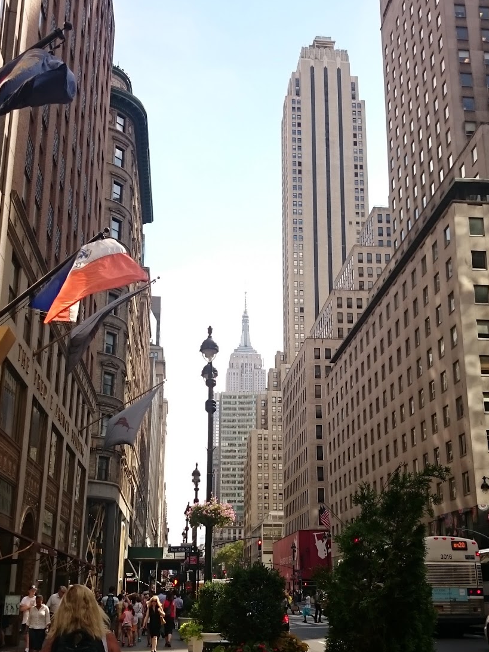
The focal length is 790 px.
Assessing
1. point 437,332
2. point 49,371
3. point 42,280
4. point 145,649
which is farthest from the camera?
point 437,332

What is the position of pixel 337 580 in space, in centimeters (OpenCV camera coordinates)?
(60, 163, 499)

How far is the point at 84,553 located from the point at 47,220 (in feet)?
80.0

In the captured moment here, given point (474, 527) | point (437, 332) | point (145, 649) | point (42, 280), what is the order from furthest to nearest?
point (437, 332), point (474, 527), point (145, 649), point (42, 280)

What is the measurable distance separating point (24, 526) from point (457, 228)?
41682 millimetres

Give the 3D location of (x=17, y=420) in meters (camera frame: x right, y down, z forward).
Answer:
(-7.99, 3.35, 27.99)

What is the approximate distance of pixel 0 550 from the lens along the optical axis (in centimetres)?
2527

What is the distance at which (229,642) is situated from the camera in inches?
384

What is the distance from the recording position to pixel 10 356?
2573cm

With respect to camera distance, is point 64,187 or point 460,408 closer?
point 64,187

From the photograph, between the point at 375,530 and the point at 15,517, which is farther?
the point at 15,517

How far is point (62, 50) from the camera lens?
121 ft

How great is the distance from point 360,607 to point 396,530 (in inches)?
22.0

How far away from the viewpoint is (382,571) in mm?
4787

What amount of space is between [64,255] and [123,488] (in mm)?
34561

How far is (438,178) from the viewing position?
79.8 meters

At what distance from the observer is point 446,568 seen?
1136 inches

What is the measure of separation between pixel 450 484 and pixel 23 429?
3772cm

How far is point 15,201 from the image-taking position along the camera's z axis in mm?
26981

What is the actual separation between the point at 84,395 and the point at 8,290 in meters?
21.9

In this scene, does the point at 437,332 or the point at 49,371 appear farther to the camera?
the point at 437,332

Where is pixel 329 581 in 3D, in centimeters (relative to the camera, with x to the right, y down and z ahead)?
(56, 168, 510)

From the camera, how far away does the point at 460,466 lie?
55.4 metres
